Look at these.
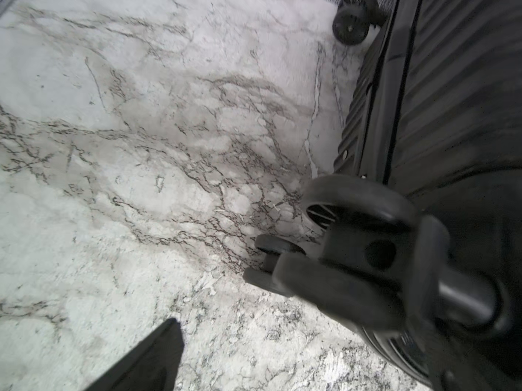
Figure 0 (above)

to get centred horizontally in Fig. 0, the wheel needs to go left.
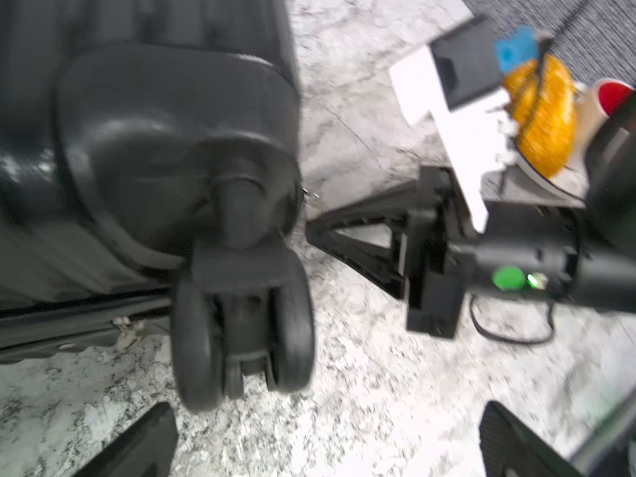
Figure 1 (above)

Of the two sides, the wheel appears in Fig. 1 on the left.
